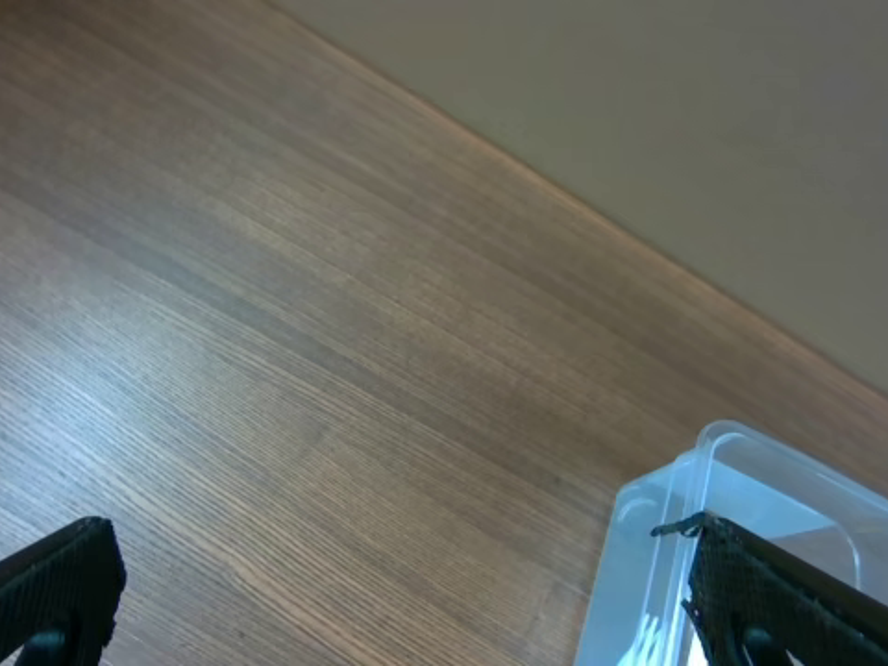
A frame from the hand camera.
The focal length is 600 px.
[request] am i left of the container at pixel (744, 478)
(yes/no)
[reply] Yes
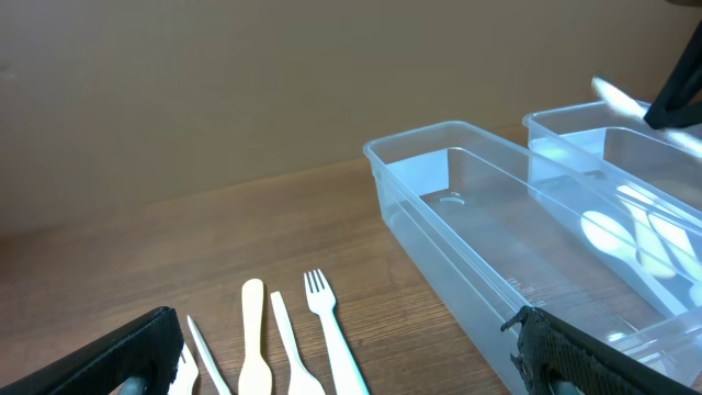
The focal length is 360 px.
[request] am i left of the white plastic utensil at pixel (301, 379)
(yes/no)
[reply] No
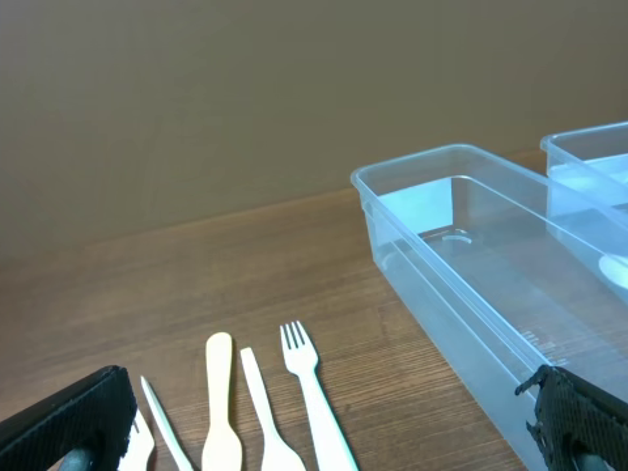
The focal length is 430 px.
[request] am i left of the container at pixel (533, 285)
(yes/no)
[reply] Yes
